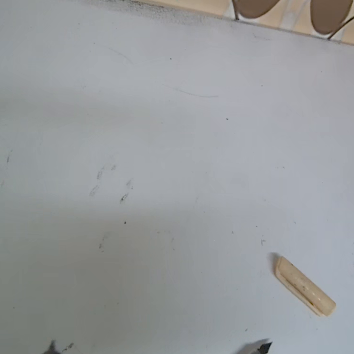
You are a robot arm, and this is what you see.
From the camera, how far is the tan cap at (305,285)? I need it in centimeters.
25.0
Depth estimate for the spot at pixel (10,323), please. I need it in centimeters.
22.3
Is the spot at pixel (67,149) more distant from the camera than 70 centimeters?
no
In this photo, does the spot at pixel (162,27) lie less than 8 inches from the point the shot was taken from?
no
